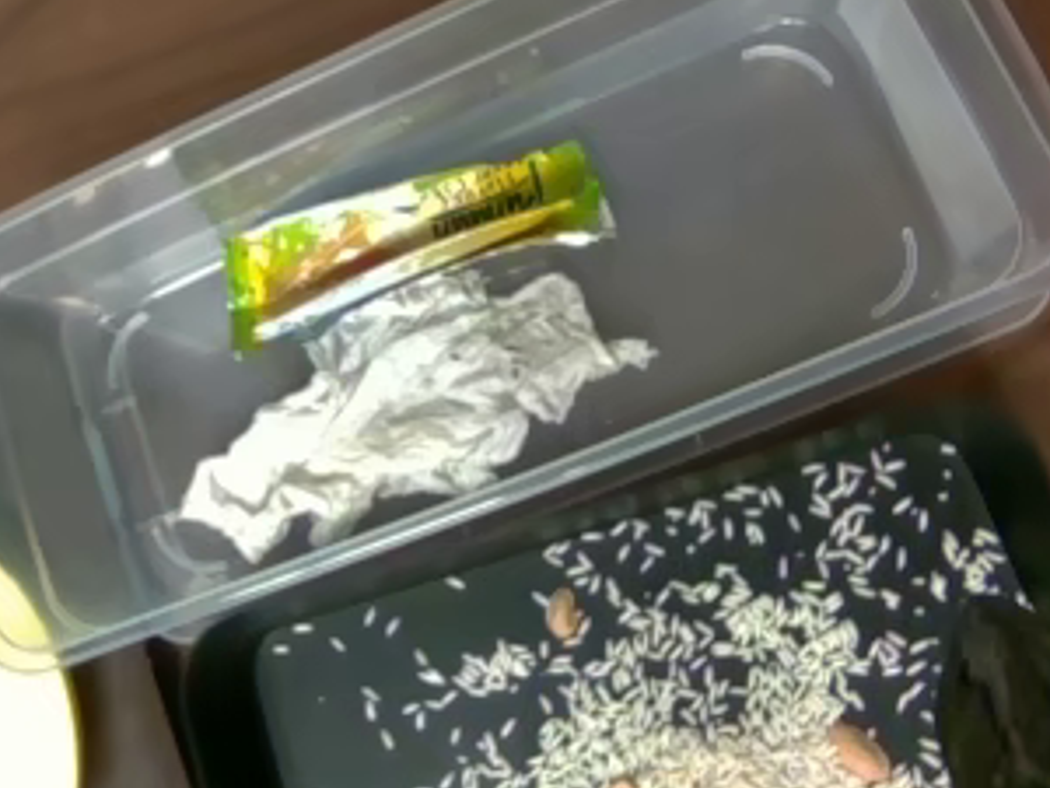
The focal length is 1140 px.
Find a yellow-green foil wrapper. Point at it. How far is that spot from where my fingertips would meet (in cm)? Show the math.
Where the fingertips would meet: at (362, 692), depth ≈ 9.5 cm
Yellow-green foil wrapper: at (341, 250), depth ≈ 39.4 cm
Forward = object depth - fingertip depth = 39.4 - 9.5 = 29.9 cm
Right of the fingertips ≈ -0.8 cm
Down from the fingertips ≈ -4.3 cm
Distance = √(forward² + right² + down²) = √(29.9² + (-0.8)² + (-4.3)²) = 30.2 cm
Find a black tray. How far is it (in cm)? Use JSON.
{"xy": [246, 733], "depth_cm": 39.9}
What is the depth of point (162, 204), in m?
0.390
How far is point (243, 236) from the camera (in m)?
0.406
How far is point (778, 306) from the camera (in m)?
0.372
